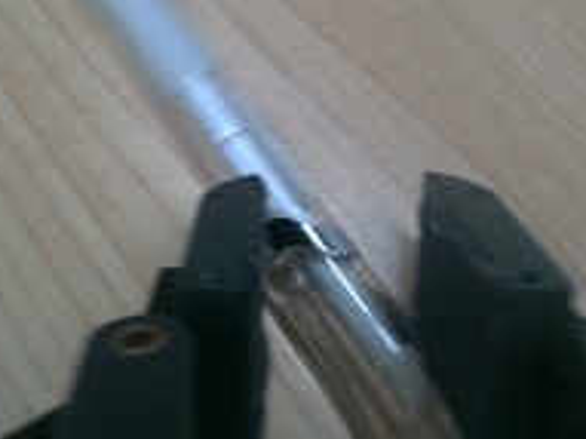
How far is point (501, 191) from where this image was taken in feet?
0.393

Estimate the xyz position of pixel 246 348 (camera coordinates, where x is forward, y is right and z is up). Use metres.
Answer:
(0.073, -0.005, -0.014)

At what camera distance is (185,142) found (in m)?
0.124

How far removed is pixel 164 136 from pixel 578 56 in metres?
0.082

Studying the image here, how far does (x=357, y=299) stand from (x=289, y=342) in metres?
0.011

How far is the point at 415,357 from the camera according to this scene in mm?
90

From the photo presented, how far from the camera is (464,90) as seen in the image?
0.419 feet

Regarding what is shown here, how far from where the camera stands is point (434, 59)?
0.130 m

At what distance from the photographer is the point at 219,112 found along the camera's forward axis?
0.414 ft

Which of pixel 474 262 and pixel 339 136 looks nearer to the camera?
pixel 474 262

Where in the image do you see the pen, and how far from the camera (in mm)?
(219,102), 127 mm

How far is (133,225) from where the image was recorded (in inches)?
4.64

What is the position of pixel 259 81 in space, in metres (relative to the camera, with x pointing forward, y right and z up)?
(0.129, -0.007, 0.027)

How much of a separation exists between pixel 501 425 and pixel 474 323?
0.012 meters

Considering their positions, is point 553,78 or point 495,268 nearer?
point 495,268

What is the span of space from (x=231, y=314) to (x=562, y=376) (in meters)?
0.035

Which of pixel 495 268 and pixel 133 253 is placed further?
pixel 133 253

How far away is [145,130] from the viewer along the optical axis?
0.411ft
